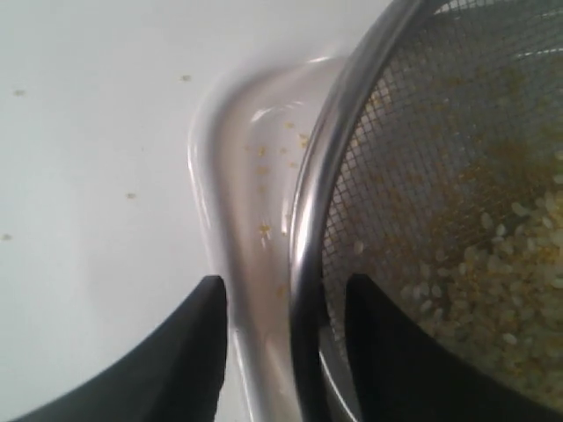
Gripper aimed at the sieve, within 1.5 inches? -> Nope
